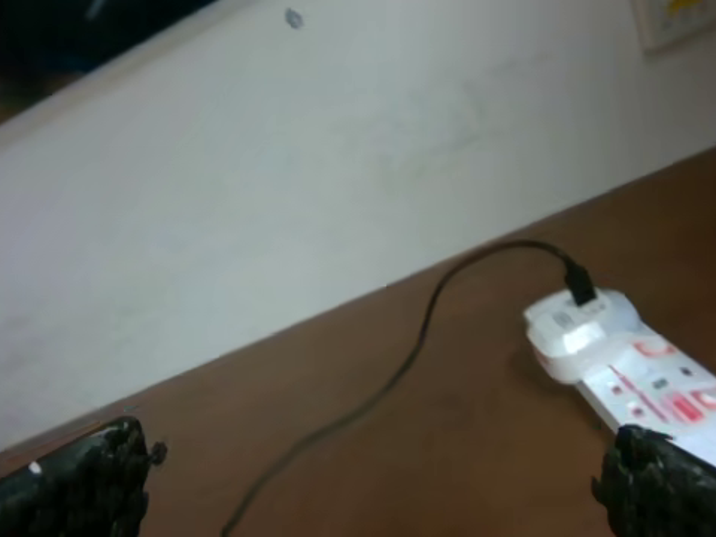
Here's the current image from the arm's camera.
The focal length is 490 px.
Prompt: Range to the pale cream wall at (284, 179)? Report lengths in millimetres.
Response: Somewhere near 598 mm.

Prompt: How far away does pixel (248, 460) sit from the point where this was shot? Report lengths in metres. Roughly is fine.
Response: I'd estimate 0.46 m.

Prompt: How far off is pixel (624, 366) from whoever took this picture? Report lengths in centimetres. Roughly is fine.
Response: Depth: 30 cm.

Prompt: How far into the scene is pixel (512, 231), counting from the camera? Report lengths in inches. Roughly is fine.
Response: It's roughly 24 in from the lens.

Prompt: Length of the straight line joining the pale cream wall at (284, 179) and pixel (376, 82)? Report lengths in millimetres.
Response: I get 159 mm.

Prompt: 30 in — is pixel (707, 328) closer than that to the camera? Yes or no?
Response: Yes

